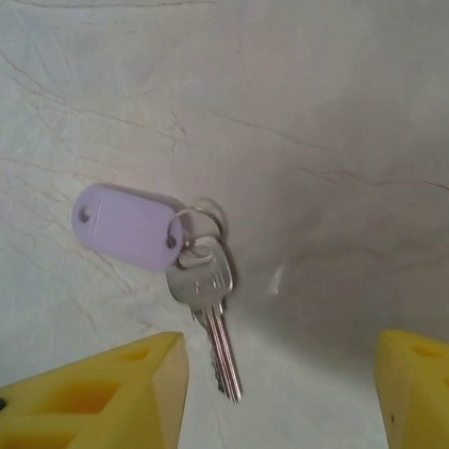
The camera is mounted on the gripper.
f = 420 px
- To line the silver key near x=200, y=284 up horizontally with the lilac key near x=120, y=225 in the image, which way should it not slide, right or left?
- right
- If a tool must reach the lilac key near x=120, y=225 from the side facing the silver key near x=200, y=284, is that left or right, from the camera's view?
- right
